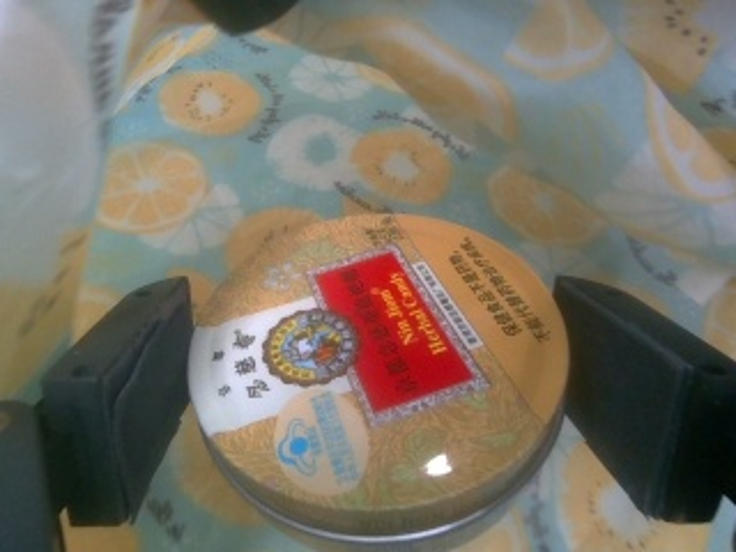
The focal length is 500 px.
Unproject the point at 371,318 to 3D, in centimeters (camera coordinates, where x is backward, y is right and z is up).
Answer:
(-8.6, 0.0, -0.7)

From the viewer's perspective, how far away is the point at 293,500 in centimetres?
6.7

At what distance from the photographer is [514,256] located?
3.69 inches

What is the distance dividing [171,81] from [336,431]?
220 millimetres

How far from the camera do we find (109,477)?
6.3cm

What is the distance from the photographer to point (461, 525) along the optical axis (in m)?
0.070

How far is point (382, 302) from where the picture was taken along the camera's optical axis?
0.088m

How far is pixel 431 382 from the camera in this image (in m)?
0.077

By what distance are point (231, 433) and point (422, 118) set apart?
0.208 m

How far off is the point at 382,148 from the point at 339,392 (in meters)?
0.175

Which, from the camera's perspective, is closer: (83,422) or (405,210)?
(83,422)

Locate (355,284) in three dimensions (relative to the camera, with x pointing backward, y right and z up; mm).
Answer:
(-91, -3, -1)

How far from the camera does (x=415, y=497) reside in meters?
0.066

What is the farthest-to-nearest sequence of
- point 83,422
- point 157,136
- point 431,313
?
point 157,136, point 431,313, point 83,422

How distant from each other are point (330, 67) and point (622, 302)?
21.6 cm

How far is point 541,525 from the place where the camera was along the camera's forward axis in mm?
160

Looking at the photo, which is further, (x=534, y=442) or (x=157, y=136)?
(x=157, y=136)
